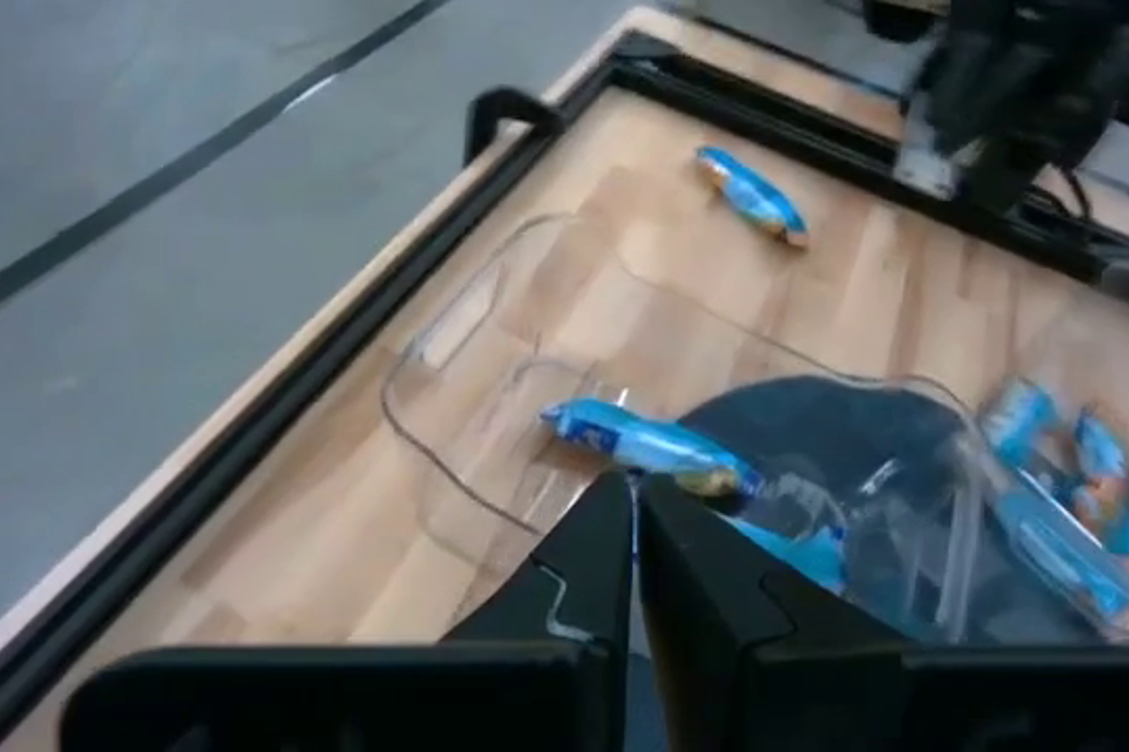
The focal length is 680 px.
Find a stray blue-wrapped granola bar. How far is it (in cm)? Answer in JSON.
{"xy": [759, 200], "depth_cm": 55.6}
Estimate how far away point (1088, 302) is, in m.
0.582
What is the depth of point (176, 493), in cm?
33.5
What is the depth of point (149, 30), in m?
1.990
